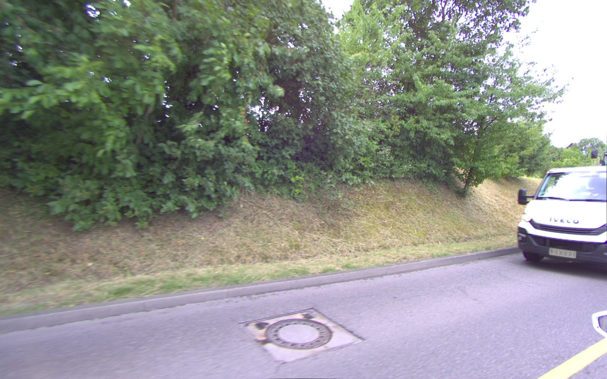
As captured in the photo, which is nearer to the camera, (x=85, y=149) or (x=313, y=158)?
(x=85, y=149)

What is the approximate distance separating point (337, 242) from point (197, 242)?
314cm

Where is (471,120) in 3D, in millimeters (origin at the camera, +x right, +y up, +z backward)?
(6117, 2540, -11505)

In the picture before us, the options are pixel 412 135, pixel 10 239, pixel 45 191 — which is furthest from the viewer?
pixel 412 135

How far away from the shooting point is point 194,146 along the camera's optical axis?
4.91m

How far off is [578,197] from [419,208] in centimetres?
393

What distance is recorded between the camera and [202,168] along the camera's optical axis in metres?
6.40

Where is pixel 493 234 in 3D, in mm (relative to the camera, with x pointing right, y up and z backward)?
(5911, -1299, -9778)

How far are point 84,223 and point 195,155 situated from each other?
2199 millimetres

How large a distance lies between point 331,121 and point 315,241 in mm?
2682

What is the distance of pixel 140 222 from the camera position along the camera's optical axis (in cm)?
558

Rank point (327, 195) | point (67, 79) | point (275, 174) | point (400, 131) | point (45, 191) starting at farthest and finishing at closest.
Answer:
point (400, 131)
point (327, 195)
point (275, 174)
point (45, 191)
point (67, 79)

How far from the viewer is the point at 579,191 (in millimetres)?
8255

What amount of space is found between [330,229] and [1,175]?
6.26m

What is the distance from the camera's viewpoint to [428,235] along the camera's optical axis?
897cm

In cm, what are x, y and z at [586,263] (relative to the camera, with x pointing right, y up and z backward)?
(616, -151, -682)

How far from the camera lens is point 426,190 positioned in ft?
36.4

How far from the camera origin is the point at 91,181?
17.1ft

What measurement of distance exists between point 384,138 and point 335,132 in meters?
3.23

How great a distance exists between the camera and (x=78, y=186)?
16.3ft

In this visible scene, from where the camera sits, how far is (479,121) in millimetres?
11369

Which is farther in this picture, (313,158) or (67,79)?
(313,158)

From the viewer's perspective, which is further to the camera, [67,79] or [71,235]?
[71,235]
